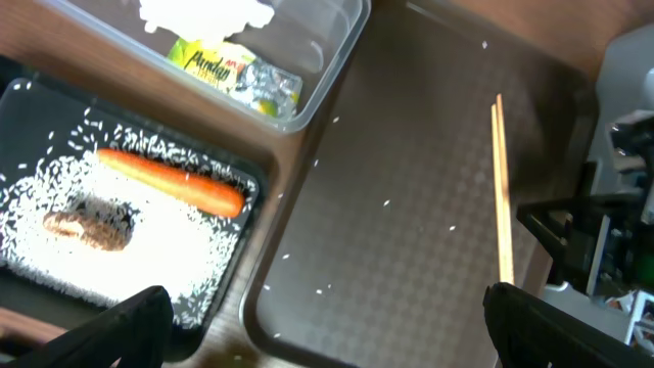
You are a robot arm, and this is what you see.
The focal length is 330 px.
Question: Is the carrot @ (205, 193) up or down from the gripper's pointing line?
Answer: down

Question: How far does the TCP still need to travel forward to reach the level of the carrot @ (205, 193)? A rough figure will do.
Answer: 20 centimetres

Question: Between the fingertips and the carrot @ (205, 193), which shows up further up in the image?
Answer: the carrot @ (205, 193)

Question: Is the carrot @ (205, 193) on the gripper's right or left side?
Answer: left

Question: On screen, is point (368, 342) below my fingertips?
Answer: yes

